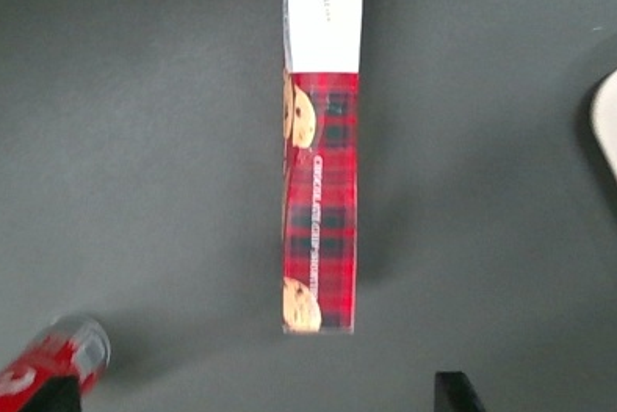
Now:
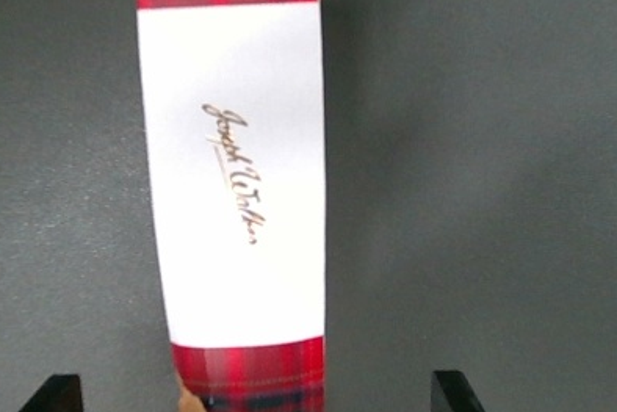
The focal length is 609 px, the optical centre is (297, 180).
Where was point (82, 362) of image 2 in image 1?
[219, 117]
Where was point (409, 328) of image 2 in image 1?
[393, 110]
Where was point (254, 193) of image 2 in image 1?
[330, 6]
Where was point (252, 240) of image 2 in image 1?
[328, 25]
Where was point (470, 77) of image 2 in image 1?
out of view
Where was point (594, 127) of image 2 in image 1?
[500, 7]
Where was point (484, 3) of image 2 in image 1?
out of view
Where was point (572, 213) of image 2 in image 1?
[485, 54]
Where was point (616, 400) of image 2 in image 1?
[500, 157]
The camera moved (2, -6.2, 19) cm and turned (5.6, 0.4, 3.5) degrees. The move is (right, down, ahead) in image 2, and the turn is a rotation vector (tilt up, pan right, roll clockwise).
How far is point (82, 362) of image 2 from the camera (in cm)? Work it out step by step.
Same point in image 1: (219, 117)
Lens distortion: small
Corrected for the turn = (219, 117) rotated by (-5.6, -0.4, -3.5) degrees = (213, 182)
Shift in y = 182 - 362 = -180 px
Pixels from centre = 182 - 180 = 2 px
Depth = (focal length * move down - pixels from centre * move ahead) / shift = (609 * (-6.2) - 2 * 19) / (-180) = (-3775.8 - 38) / (-180) = -3813.8 / (-180) = 21.2 cm
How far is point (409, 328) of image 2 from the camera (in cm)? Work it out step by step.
Same point in image 1: (393, 110)
Lens distortion: small
Corrected for the turn = (393, 110) rotated by (-5.6, -0.4, -3.5) degrees = (385, 164)
Shift in y = 164 - 328 = -164 px
Pixels from centre = 164 - 180 = -16 px
Depth = (focal length * move down - pixels from centre * move ahead) / shift = (609 * (-6.2) - (-16) * 19) / (-164) = (-3775.8 - (-304)) / (-164) = -3471.8 / (-164) = 21.2 cm
